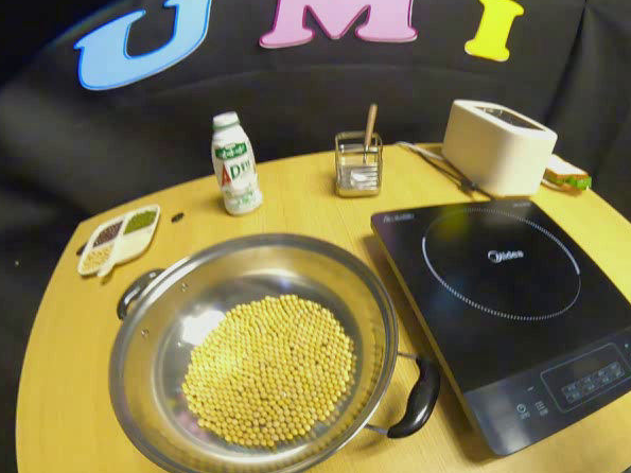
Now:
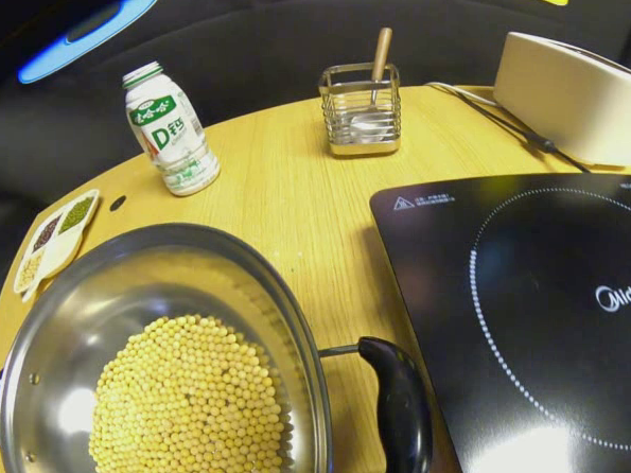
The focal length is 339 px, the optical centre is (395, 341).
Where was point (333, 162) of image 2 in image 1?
[339, 200]
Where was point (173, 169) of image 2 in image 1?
[237, 195]
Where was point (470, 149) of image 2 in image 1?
[424, 191]
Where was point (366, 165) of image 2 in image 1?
[360, 202]
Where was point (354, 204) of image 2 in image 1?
[356, 224]
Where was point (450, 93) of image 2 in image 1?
[412, 152]
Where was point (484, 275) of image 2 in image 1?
[429, 246]
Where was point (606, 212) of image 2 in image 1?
[498, 218]
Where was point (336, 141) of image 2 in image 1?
[341, 186]
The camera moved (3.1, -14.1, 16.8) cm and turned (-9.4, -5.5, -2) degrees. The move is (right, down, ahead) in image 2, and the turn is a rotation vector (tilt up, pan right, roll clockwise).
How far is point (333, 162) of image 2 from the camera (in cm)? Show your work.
Same point in image 1: (339, 200)
Lens distortion: too large to triangulate
Estimated depth: about 30.7 cm
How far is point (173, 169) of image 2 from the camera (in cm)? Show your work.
Same point in image 1: (237, 195)
Lens distortion: too large to triangulate
Estimated depth: about 25.4 cm
